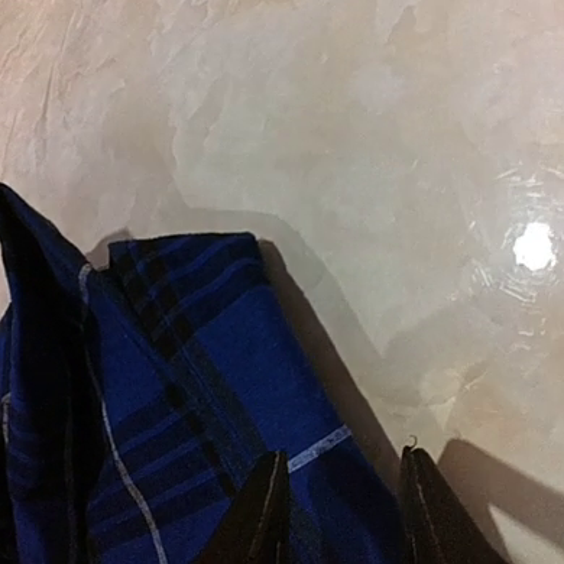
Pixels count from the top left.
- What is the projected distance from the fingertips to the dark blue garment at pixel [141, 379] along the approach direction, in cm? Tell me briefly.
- Roughly 5 cm.
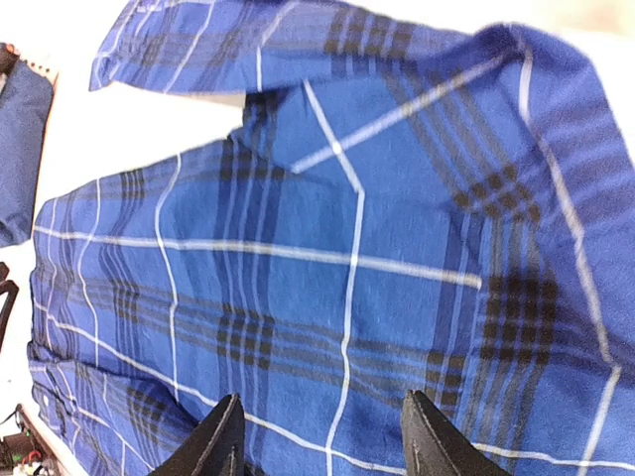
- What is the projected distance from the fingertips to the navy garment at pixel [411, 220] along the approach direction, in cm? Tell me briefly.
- Roughly 8 cm.
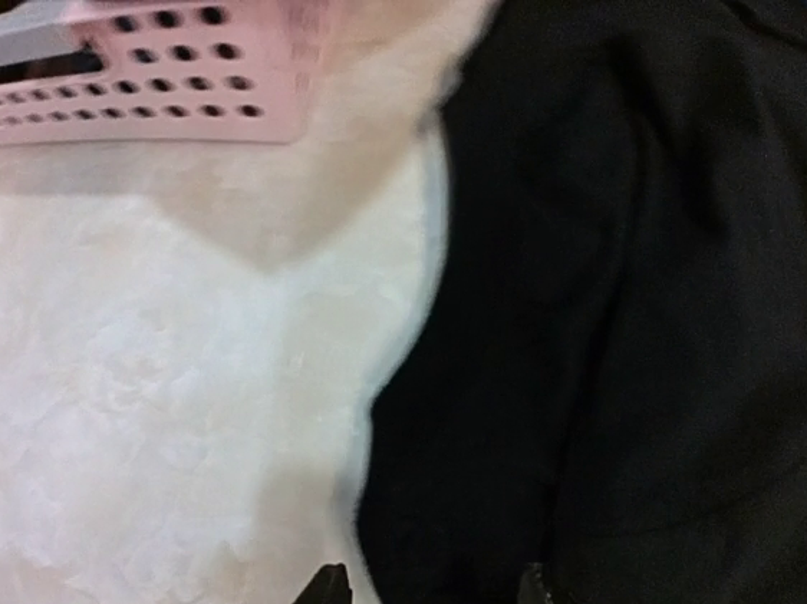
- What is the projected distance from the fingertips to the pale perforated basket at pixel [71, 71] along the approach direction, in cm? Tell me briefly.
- Roughly 8 cm.
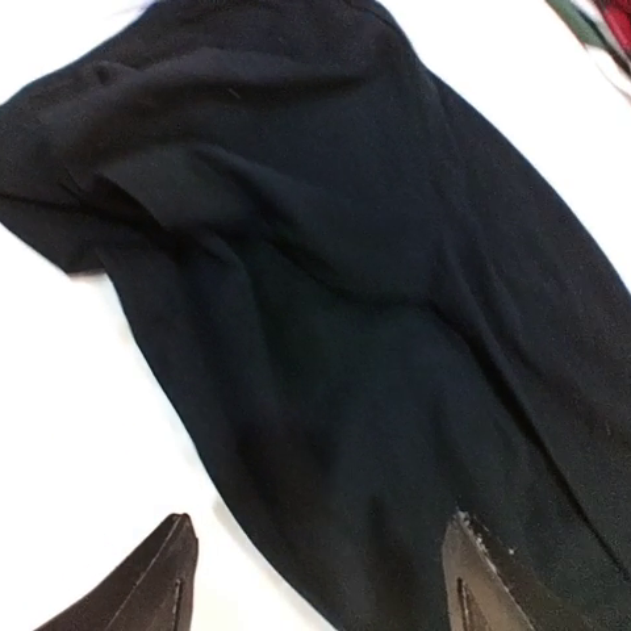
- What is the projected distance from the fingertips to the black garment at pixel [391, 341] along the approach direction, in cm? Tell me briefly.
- Roughly 10 cm.
